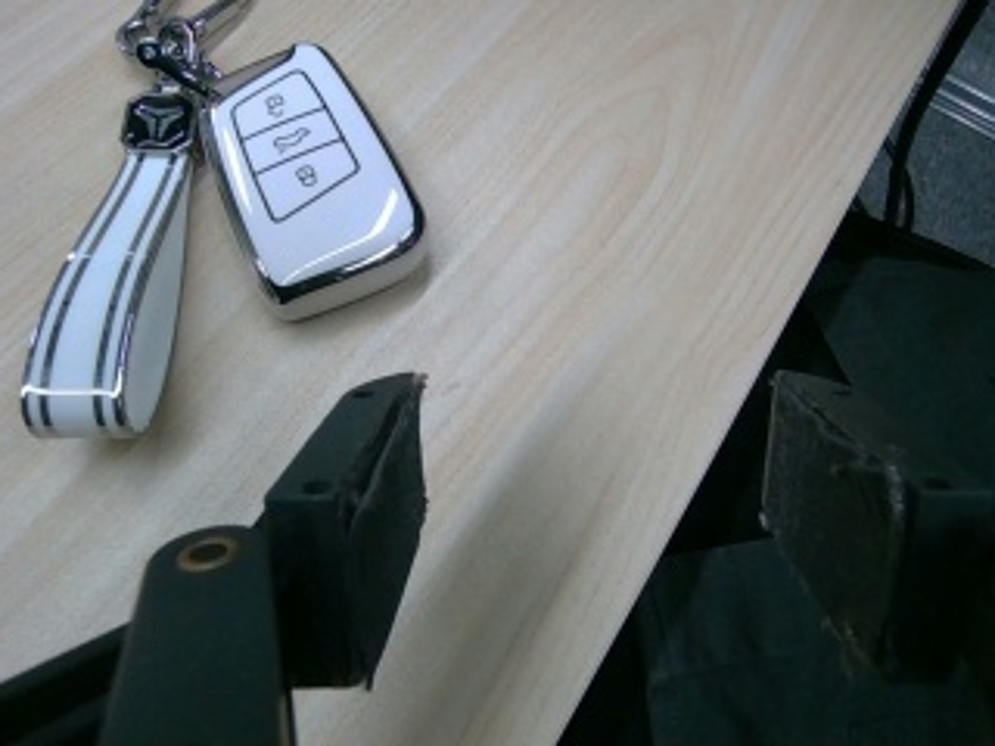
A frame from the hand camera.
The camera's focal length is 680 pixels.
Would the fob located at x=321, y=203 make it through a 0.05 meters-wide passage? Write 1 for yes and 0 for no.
1
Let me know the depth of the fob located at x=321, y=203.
That's 0.149 meters.
